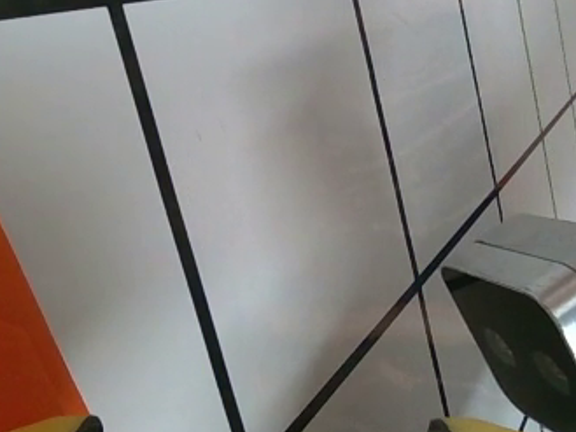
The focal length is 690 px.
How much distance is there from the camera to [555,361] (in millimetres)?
133

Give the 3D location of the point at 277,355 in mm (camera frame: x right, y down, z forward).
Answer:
(-3, 31, 156)

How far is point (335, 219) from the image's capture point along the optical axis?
0.18m

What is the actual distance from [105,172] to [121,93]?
0.01m

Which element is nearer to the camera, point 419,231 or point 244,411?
point 244,411

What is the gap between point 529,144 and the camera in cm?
36.4

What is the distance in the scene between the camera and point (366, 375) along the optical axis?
19.1 cm

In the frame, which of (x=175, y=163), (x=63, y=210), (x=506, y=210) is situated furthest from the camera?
(x=506, y=210)

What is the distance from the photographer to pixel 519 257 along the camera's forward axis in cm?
14.1

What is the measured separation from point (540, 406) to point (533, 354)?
1.8 centimetres

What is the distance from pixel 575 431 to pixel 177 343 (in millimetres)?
81

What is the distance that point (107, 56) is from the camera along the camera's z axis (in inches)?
4.68

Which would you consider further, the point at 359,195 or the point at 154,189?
the point at 359,195

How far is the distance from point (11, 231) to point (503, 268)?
0.09 metres

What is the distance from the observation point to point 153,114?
128 mm

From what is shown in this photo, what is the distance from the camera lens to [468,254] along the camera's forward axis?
0.508ft

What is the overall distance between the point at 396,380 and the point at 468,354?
0.06 m

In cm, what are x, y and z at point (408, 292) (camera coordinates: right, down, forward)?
(3.7, 2.4, 21.9)

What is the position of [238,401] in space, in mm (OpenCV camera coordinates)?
(-10, 38, 143)

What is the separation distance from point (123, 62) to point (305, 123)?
62 millimetres

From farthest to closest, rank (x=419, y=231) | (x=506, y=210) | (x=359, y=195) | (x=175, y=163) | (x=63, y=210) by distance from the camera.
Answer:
1. (x=506, y=210)
2. (x=419, y=231)
3. (x=359, y=195)
4. (x=175, y=163)
5. (x=63, y=210)

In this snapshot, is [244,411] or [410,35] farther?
[410,35]

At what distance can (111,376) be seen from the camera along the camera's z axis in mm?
115
